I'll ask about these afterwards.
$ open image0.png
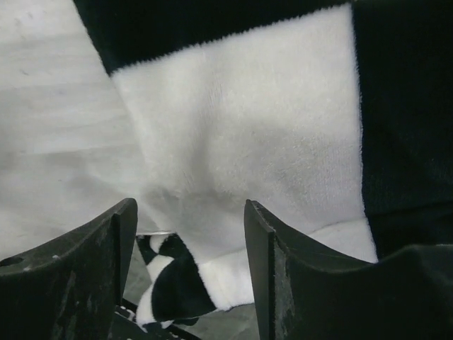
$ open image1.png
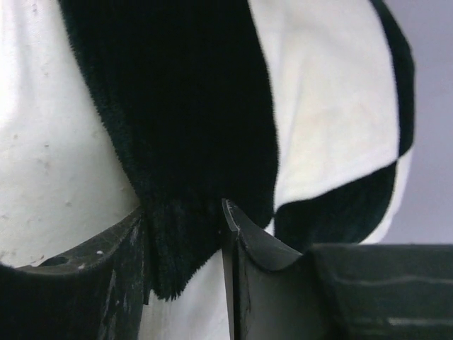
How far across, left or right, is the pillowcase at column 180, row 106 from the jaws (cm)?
0.4 centimetres to the left
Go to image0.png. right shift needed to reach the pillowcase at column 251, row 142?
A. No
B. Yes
B
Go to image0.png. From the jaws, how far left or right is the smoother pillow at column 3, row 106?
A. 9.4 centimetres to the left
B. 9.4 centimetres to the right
A
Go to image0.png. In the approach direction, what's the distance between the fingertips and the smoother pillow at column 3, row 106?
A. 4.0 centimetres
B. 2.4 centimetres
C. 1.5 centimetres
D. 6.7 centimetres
A
